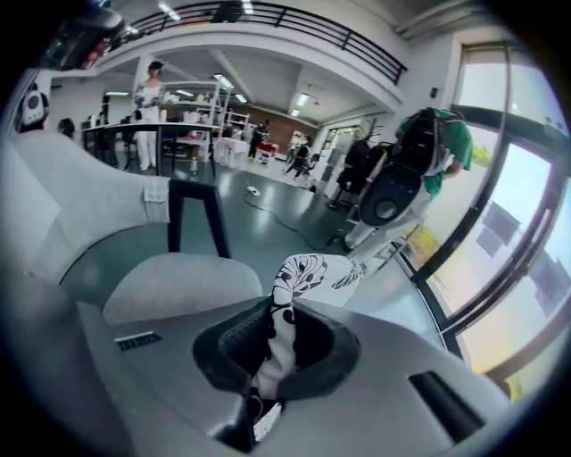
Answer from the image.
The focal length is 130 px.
Q1. Need depth of the spot seen at (193, 210) from the camera.
A1. 1.2 m

Q2. In terms of distance from the camera, does the point at (302, 176) exceed the point at (301, 238)?
A2. yes

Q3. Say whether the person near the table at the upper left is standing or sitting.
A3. The person is standing.

Q4. Could you check if the point at (189, 226) is closer to the camera than 2.4 m?
A4. yes

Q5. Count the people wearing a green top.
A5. One person.

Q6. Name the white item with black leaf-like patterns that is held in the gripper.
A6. It is a piece of patterned fabric.

